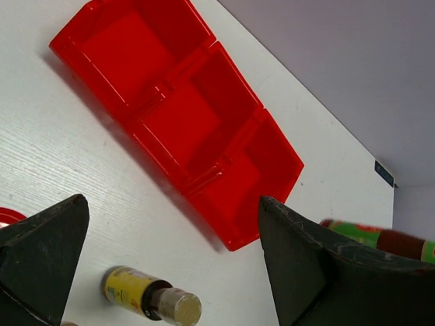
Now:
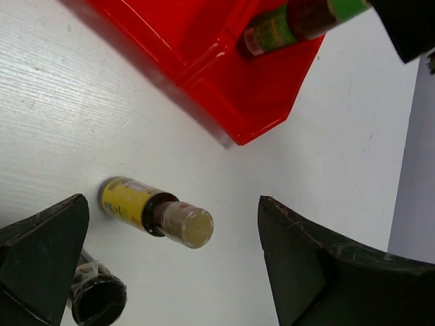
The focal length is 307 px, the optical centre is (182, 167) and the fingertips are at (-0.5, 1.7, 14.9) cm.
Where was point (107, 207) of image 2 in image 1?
[110, 291]
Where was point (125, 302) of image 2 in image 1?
out of view
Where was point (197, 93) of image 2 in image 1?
[197, 202]
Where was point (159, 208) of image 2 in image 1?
[157, 293]
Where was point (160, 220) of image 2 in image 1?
[157, 302]
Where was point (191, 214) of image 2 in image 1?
[184, 297]
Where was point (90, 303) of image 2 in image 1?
out of view
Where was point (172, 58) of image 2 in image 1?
[180, 173]
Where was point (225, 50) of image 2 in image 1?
[222, 171]
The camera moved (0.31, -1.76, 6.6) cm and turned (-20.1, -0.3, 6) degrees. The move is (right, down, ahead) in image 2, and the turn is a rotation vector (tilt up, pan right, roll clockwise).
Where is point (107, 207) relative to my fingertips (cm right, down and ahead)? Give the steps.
In image 1: (110, 291)
Lens distortion: small, but the shift is too small to rely on once the turn is undone
Estimated depth ≈ 29.9 cm
Right of the camera = (x − centre x) × depth / focal length = (107 − 182) × 29.9 / 307 = -7.3 cm
Down from the camera = (y − centre y) × depth / focal length = (207 − 167) × 29.9 / 307 = 3.9 cm
From the fingertips = (right, down, depth) − fingertips = (-7.3, 3.9, 29.9) − (-0.5, 1.7, 14.9) = (-6.8, 2.2, 15.0) cm
If I closed now, would that point be between the fingertips? no
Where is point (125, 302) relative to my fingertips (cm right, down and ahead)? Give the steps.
In image 1: out of view, so can't triangulate
Estimated depth ≈ 23.3 cm
Right of the camera = (x − centre x) × depth / focal length = (125 − 182) × 23.3 / 307 = -4.3 cm
Down from the camera = (y − centre y) × depth / focal length = (302 − 167) × 23.3 / 307 = 10.2 cm
From the fingertips = (right, down, depth) − fingertips = (-4.3, 10.2, 23.3) − (-0.5, 1.7, 14.9) = (-3.8, 8.5, 8.4) cm
If I closed now, would that point be between the fingertips? no
